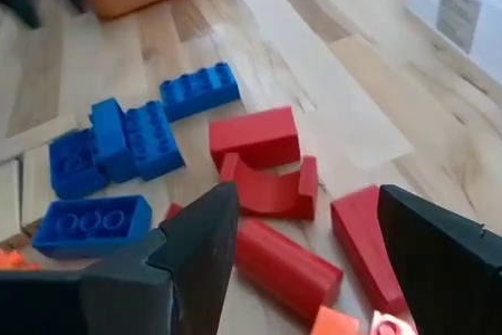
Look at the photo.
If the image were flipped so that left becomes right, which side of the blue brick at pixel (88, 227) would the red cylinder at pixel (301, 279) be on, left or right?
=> Left.
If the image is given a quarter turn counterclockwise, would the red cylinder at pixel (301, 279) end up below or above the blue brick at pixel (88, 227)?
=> Above.
